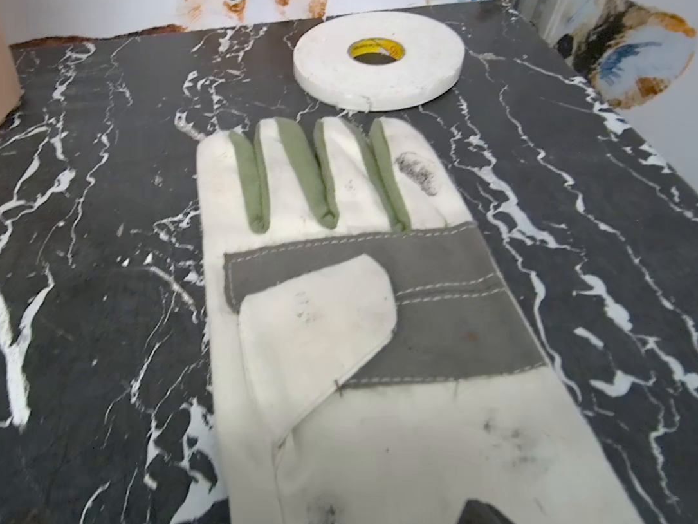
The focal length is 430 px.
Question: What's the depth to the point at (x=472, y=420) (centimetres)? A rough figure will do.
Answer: The depth is 17 centimetres.

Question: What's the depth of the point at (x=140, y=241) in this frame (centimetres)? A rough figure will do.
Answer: Looks like 22 centimetres.

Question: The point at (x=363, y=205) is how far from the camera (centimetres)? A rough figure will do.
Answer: 23 centimetres from the camera.

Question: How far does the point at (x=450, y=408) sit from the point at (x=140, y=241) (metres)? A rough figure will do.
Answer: Close to 0.17 metres.

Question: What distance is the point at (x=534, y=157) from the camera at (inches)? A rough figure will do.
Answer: Depth: 11 inches.

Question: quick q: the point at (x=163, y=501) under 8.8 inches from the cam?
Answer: yes

